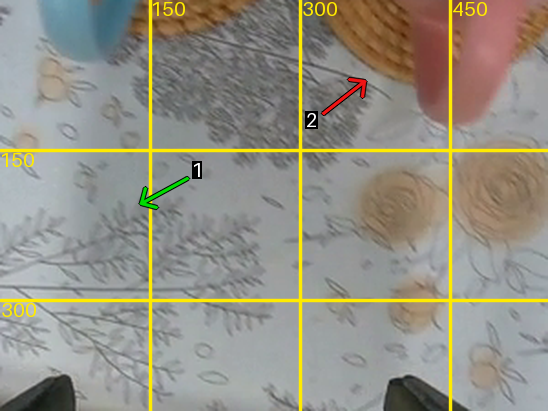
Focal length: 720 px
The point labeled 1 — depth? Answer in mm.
280 mm.
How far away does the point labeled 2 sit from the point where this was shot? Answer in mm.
284 mm.
